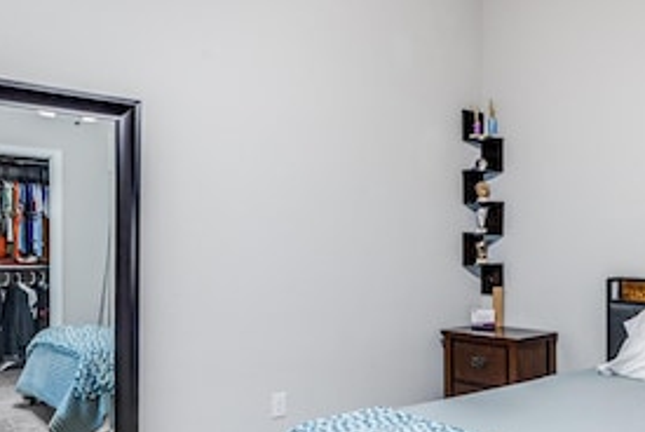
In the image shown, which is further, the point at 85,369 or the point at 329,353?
the point at 329,353

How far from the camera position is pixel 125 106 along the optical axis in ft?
9.88

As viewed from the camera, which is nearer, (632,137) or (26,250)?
(26,250)

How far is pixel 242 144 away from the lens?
133 inches

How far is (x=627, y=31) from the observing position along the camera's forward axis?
137 inches

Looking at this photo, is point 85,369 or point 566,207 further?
point 566,207

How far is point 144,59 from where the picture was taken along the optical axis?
316 cm

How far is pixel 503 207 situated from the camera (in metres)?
4.14

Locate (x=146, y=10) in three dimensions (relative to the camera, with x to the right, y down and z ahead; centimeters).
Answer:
(-73, -87, 317)

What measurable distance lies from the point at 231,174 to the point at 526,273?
6.02ft

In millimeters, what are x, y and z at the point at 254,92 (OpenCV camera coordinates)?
(-304, -581, 3438)

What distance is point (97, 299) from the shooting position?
2906 millimetres

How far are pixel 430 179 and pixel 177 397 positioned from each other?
1.89 m

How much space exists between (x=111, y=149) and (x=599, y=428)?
7.18 feet

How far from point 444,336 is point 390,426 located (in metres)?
1.84

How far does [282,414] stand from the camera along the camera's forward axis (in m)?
3.42

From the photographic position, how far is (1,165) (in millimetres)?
2751

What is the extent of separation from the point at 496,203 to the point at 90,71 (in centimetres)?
235

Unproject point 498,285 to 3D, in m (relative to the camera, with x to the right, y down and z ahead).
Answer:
(1.11, 0.44, 4.16)

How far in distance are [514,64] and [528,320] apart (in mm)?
1562

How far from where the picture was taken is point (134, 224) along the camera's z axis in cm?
299
